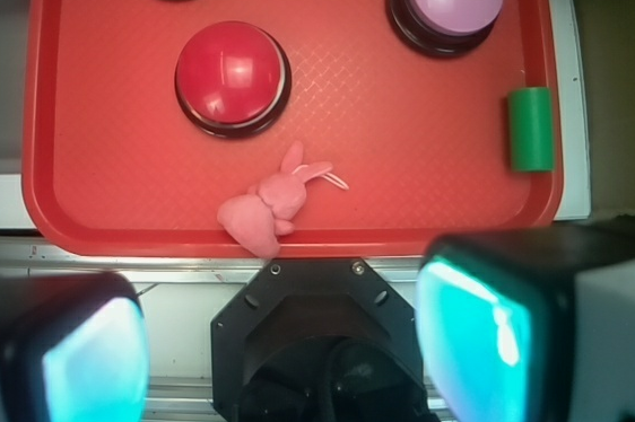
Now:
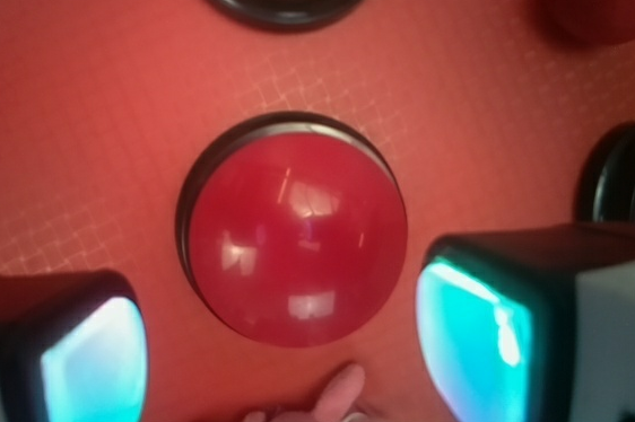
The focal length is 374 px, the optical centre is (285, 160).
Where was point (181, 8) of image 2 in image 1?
[147, 6]
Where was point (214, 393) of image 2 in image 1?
[233, 183]
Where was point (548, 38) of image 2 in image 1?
out of view
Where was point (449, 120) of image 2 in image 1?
[298, 4]
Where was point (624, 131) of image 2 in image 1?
out of view
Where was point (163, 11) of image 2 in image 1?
[140, 10]
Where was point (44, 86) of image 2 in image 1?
[98, 66]
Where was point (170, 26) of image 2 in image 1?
[145, 16]
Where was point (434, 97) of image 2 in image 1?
out of view
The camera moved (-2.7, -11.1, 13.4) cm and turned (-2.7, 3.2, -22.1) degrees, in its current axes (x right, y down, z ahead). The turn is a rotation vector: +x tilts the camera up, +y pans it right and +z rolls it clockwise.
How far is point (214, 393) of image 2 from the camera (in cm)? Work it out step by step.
Match in image 1: (233, 183)
Lens distortion: too large to triangulate
Depth by eye: about 14.9 cm
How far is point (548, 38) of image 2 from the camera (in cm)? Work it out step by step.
Match in image 1: out of view, so can't triangulate
Depth by eye: about 16.2 cm
